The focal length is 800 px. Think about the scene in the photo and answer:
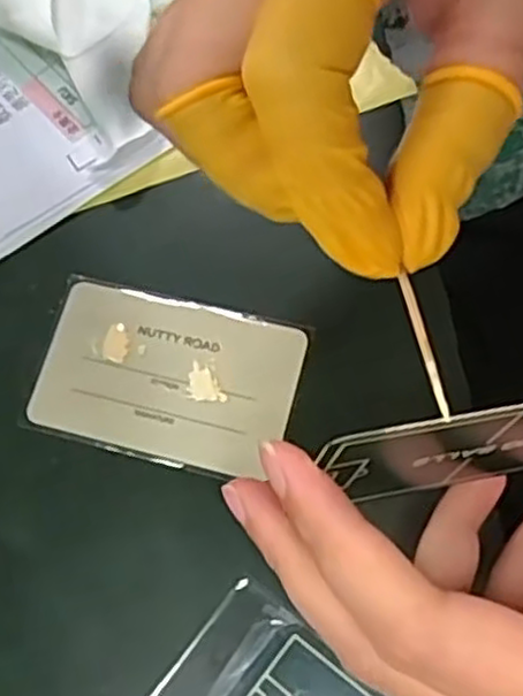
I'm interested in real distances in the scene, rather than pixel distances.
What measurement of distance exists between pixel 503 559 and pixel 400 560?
7.4 cm

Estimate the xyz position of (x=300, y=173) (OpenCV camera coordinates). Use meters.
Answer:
(0.007, -0.034, 0.159)

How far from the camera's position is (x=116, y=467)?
25.7 cm

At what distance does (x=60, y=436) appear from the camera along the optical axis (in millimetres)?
260

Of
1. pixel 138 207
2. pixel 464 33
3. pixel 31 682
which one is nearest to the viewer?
pixel 464 33

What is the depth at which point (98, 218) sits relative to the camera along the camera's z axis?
0.294 m

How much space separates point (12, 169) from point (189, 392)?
114 mm

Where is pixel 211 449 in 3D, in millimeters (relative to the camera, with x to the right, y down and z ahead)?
(-17, 33, 259)

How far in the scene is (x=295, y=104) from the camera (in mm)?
152

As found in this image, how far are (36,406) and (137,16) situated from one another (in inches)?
6.00

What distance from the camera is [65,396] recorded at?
0.870 feet

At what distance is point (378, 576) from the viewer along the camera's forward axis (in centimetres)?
16.1

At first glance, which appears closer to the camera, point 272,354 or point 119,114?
point 272,354

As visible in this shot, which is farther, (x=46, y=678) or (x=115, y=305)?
(x=115, y=305)

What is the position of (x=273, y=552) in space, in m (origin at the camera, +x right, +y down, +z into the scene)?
(0.002, 0.051, 0.198)

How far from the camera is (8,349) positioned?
0.891ft

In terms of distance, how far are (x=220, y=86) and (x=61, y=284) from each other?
137mm

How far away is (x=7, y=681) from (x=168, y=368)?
11.1 cm

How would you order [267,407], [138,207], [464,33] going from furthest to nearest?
[138,207]
[267,407]
[464,33]

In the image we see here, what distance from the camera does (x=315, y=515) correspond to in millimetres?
167

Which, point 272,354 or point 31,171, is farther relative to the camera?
point 31,171

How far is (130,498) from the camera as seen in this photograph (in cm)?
25.4
